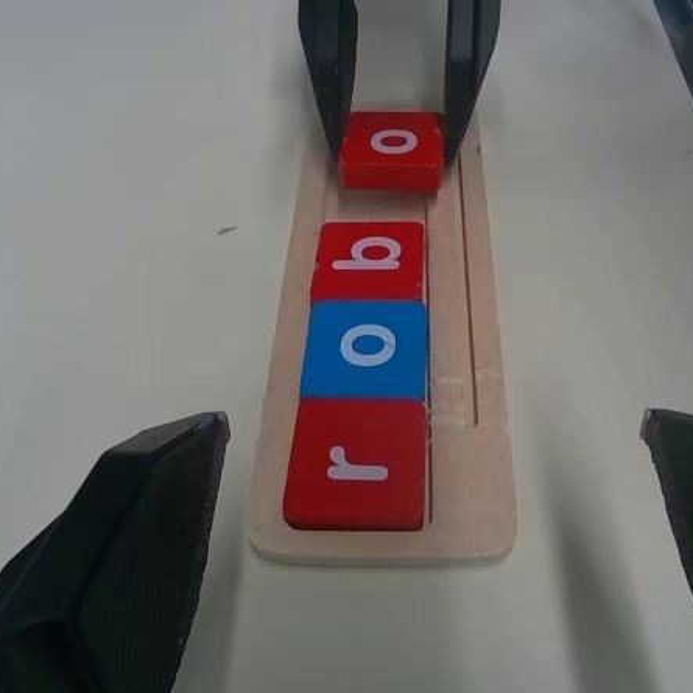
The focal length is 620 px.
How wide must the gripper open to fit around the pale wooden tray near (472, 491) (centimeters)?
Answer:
5.6
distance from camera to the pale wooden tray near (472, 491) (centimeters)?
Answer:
13.1
